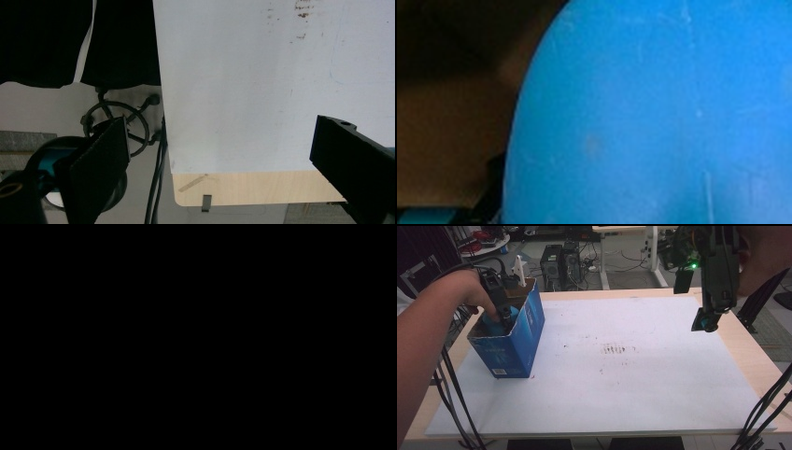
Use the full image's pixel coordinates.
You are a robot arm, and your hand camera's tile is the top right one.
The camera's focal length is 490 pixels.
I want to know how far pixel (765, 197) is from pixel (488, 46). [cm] 18.8cm.
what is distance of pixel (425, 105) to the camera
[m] 0.167m.
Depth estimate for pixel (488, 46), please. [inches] 9.2in.
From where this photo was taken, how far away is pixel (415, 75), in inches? 6.9in.
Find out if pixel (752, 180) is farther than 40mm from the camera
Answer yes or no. Yes.
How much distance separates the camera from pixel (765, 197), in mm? 66mm.
